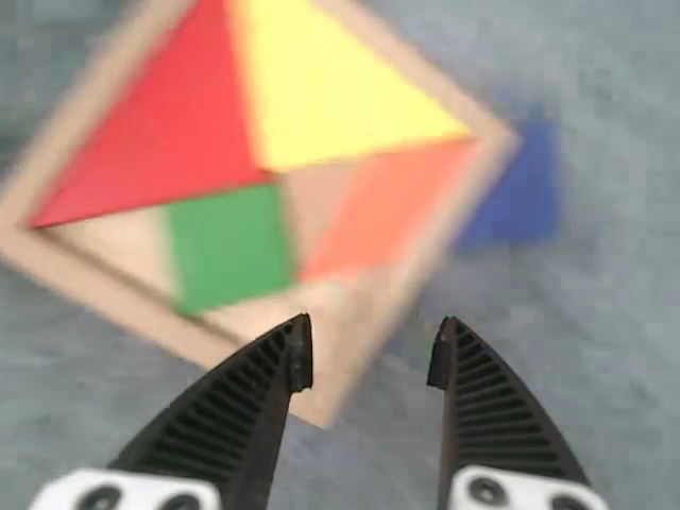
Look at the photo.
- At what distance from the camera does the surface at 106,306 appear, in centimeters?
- 14.4 centimeters
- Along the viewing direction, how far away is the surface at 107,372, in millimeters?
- 154 millimeters
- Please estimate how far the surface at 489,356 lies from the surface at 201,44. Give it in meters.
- 0.120 meters
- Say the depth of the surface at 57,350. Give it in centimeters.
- 15.0 centimeters
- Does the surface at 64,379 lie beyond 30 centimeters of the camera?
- no
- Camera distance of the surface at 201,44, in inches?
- 5.8 inches
